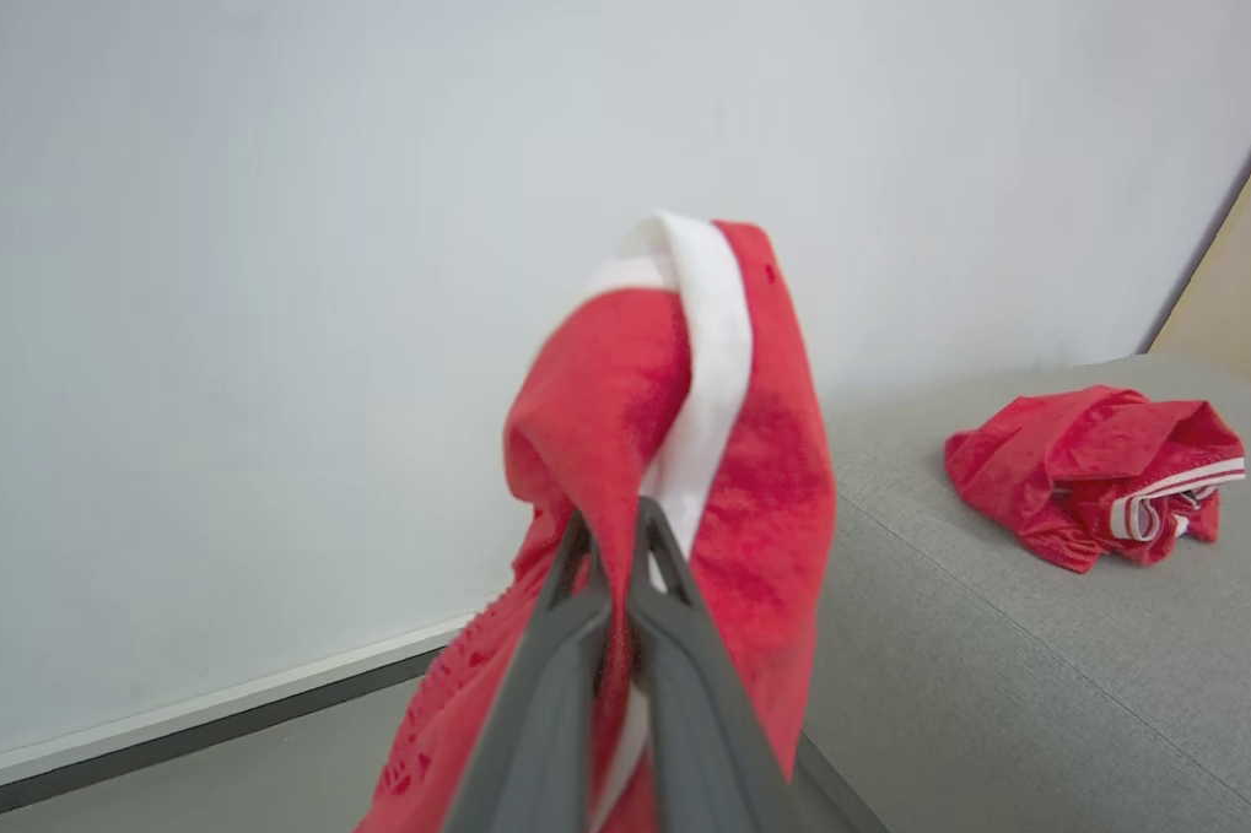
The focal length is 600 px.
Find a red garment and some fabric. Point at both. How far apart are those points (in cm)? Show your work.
Red garment: at (1095, 468), depth ≈ 41.7 cm
Fabric: at (1111, 728), depth ≈ 36.0 cm
Offset in the image plane ≈ 16.4 cm
Depth offset = 41.7 - 36.0 = 5.7 cm
Total distance = sqrt(offset in the image plane^2 + depth offset^2) = sqrt(16.4^2 + 5.7^2) = 17.4 cm
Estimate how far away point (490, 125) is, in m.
0.42
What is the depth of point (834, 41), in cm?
53.1
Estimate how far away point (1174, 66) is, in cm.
81.2
